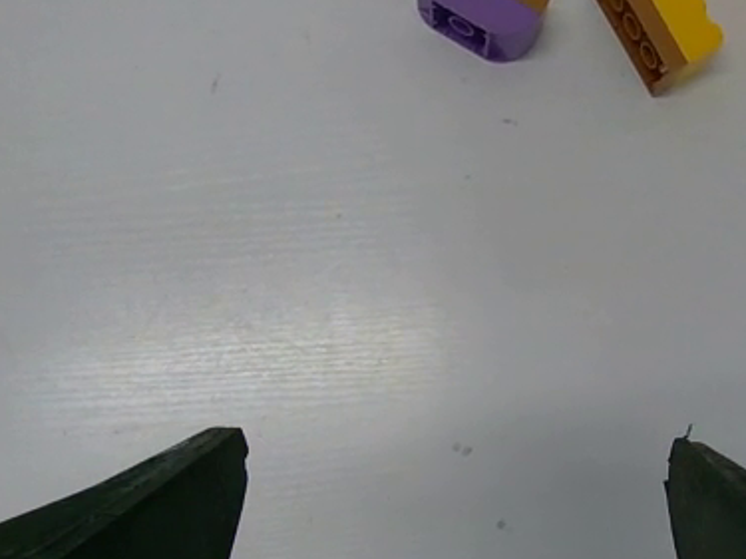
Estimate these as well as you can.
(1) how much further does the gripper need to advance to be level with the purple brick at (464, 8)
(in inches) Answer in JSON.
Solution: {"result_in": 10.4}
